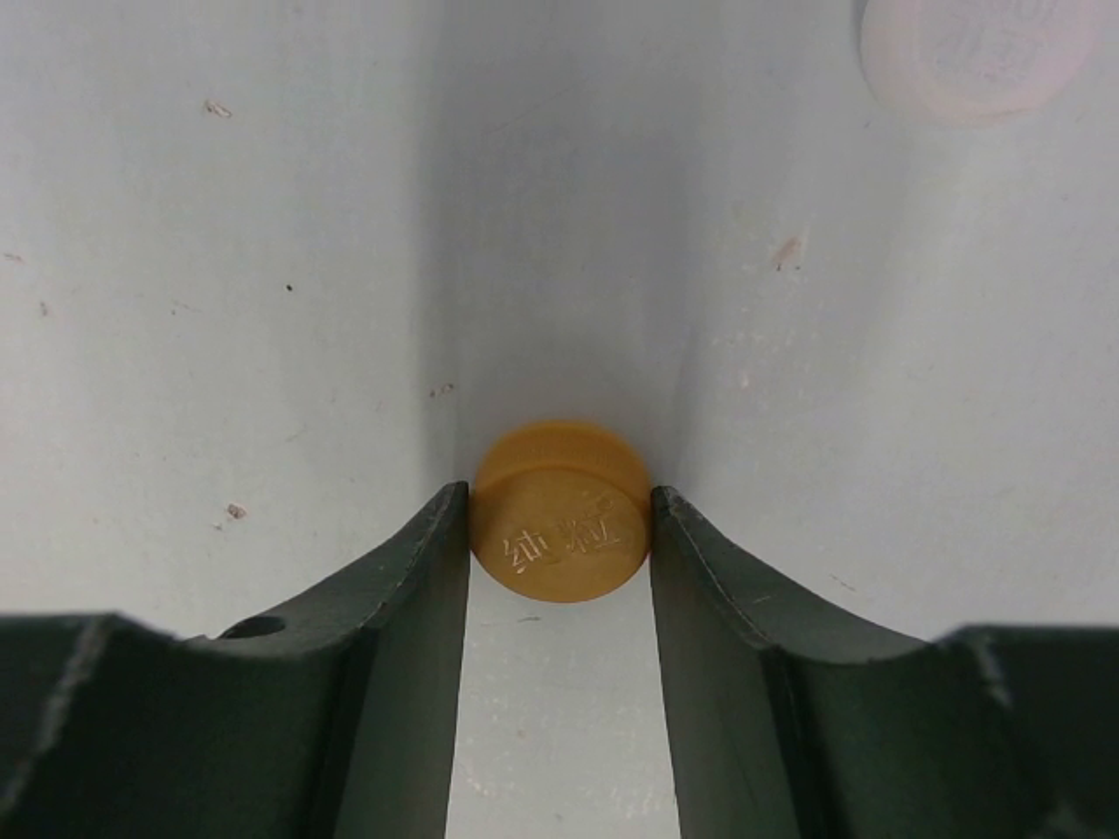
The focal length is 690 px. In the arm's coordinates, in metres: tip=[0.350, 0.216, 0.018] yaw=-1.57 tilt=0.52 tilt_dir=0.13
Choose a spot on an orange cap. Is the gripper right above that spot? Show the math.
Orange cap: at (562, 488)
Going straight down, the gripper lands at: (561, 501)
Offset right in the image ≈ 0.001 m
Offset up in the image ≈ 0.009 m
Image right, in the arm's axes = (cos(yaw), sin(yaw)) = (cos(-1.57), sin(-1.57)) = (0.001, -1.000)
Image up, in the arm's axes = (-sin(yaw), cos(yaw)) = (1.000, 0.001)
Move = offset right × image right + offset up × image up = 0.001 × (0.001, -1.000) + 0.009 × (1.000, 0.001) = (0.009, -0.001) m
Target = tip + move = (0.350, 0.216) + (0.009, -0.001) = (0.359, 0.215) m
Length of the move = √(0.009² + (-0.001)²) = 0.009 m
Lined up (within 0.02 m)? 0.009 < 0.02, so yes
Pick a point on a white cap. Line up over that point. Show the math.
White cap: at (946, 62)
Going straight down, the gripper lands at: (561, 501)
Offset right in the image ≈ 0.066 m
Offset up in the image ≈ 0.085 m
Image right, in the arm's axes = (cos(yaw), sin(yaw)) = (cos(-1.57), sin(-1.57)) = (0.001, -1.000)
Image up, in the arm's axes = (-sin(yaw), cos(yaw)) = (1.000, 0.001)
Move = offset right × image right + offset up × image up = 0.066 × (0.001, -1.000) + 0.085 × (1.000, 0.001) = (0.085, -0.066) m
Target = tip + move = (0.350, 0.216) + (0.085, -0.066) = (0.435, 0.150) m
Length of the move = √(0.085² + (-0.066)²) = 0.108 m
Lined up before the move (within 0.02 m)? 0.108 ≥ 0.02, so no
